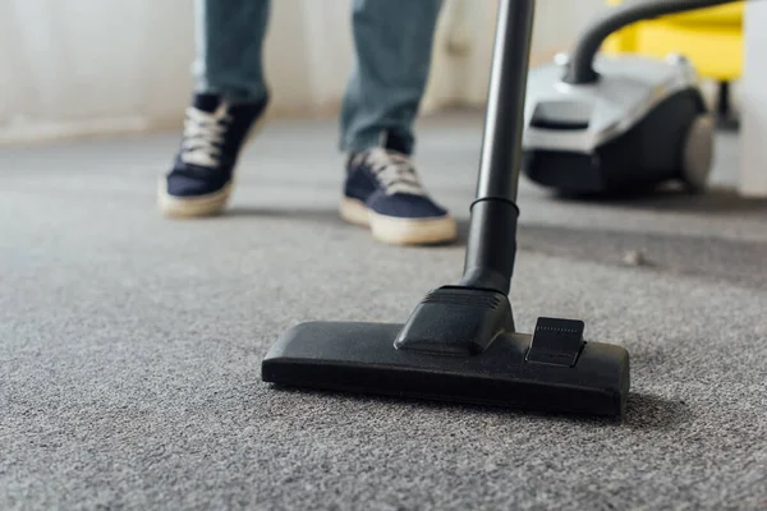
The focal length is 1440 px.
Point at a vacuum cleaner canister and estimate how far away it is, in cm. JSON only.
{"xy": [618, 127], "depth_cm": 201.8}
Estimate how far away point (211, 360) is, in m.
1.40
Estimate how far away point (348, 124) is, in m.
2.05
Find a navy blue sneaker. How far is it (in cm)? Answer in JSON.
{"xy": [206, 157], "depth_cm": 206.7}
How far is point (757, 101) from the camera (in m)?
2.12
